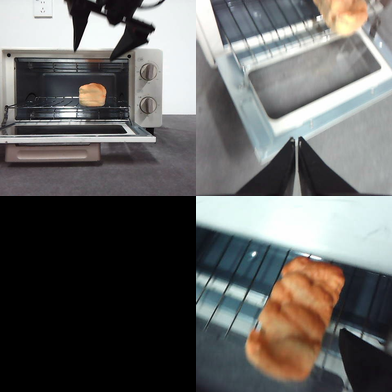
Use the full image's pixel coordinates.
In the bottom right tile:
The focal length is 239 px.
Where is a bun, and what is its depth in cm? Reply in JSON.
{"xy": [297, 318], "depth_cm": 17.9}
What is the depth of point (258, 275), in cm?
31.2
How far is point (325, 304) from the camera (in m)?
0.184
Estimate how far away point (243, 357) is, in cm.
29.4
